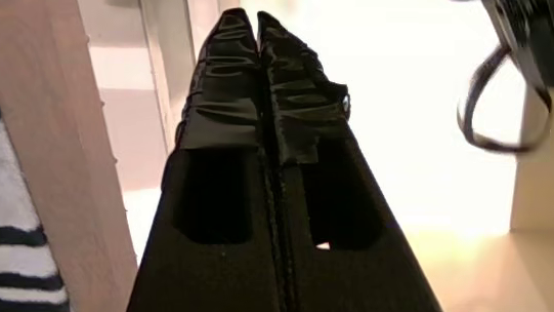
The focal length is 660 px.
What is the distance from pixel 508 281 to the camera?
35.6 cm

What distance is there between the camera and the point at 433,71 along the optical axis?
0.322 meters

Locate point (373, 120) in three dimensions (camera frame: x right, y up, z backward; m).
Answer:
(0.047, 0.018, -0.340)

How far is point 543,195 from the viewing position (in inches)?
14.43

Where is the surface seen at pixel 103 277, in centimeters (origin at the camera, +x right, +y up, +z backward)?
(-22.4, -15.5, -84.6)

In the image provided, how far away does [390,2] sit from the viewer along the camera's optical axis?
0.299 metres

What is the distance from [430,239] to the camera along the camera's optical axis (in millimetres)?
377

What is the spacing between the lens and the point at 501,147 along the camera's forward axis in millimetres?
349

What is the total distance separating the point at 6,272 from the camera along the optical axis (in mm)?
832

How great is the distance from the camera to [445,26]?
30.7cm

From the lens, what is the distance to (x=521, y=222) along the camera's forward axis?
14.88 inches

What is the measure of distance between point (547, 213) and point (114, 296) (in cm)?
62.9

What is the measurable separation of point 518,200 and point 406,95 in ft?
0.297

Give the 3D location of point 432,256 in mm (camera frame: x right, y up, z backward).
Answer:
(80, -51, -369)

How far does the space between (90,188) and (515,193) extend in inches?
20.57
